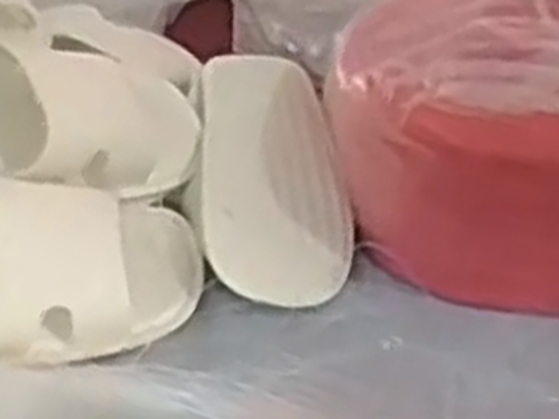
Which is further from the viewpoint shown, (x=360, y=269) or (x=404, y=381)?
(x=360, y=269)

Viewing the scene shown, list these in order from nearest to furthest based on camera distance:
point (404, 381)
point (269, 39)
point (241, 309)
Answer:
point (404, 381)
point (241, 309)
point (269, 39)

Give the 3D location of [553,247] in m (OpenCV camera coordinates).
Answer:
(0.164, 0.022, 0.708)

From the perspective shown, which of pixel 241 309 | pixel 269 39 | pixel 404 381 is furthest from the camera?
pixel 269 39

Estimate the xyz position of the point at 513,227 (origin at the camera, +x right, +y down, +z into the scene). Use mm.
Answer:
(139, 11, 703)

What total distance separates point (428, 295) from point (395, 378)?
0.12m

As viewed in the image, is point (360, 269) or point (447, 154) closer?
point (447, 154)

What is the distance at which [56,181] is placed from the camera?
0.75 meters

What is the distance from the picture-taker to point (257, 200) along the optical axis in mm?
777

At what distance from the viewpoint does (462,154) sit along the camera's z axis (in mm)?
682

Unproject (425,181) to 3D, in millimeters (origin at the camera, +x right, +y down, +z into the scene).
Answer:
(86, -16, 699)

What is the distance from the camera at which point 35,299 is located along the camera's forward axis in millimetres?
698

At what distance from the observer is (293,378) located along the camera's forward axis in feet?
2.09

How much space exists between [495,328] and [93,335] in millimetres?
242

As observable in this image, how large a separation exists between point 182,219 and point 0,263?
0.426 ft

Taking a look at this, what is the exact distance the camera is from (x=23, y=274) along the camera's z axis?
2.301ft

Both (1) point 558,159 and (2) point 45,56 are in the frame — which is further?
(2) point 45,56

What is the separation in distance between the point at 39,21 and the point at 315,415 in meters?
0.42

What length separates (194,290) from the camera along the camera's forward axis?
2.398ft

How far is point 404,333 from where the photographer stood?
713mm

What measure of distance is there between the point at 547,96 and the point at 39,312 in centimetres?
31.9

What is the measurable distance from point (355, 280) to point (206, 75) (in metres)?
0.20

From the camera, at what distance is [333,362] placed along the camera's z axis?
65.9 cm
